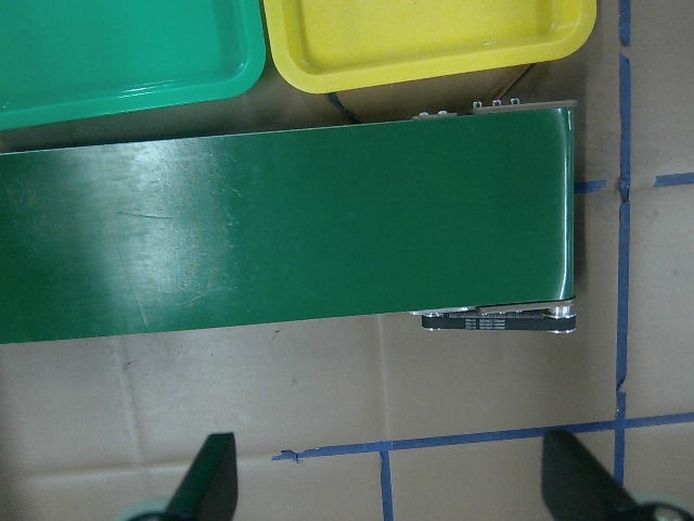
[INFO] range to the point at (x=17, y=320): 39.6cm
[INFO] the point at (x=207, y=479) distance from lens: 11.8cm
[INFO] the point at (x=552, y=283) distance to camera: 40.0cm
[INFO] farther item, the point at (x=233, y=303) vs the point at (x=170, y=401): the point at (x=170, y=401)
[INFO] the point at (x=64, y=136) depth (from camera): 43.8cm
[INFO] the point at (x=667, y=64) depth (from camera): 43.8cm
